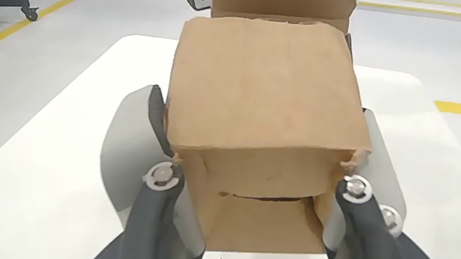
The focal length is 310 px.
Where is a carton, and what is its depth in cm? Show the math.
Pixel: (266, 124)
Opposite edges: (166, 116), (365, 120)
Size in pixels = √((365 - 166)² + (120 - 116)²) = 199 px
Real size ≈ 6.7 cm
Depth = focal length × real size / size in pixels = 310 × 6.7 / 199 = 10.4 cm
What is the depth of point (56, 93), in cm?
145.7
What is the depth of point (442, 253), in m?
0.303
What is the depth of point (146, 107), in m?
0.106
